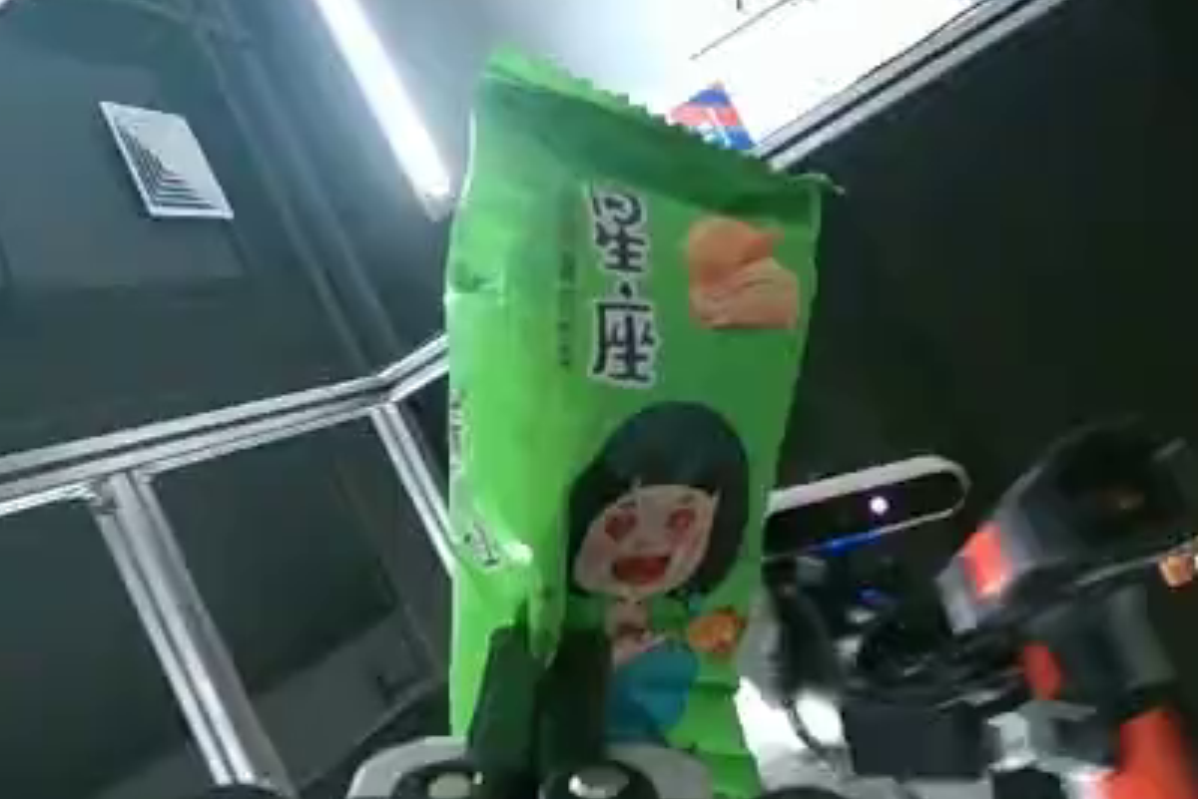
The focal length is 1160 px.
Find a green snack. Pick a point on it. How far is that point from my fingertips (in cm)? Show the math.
Where the fingertips would meet: at (557, 680), depth ≈ 15.6 cm
Green snack: at (633, 261), depth ≈ 14.4 cm
Ahead = object depth − fingertip depth = 14.4 − 15.6 = -1.2 cm
Right of the fingertips ≈ 1.0 cm
Down from the fingertips ≈ -5.6 cm
Distance = √(ahead² + right² + down²) = √((-1.2)² + 1.0² + (-5.6)²) = 5.8 cm
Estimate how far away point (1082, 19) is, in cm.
130.4
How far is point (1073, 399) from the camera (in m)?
1.308
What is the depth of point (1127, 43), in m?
1.290
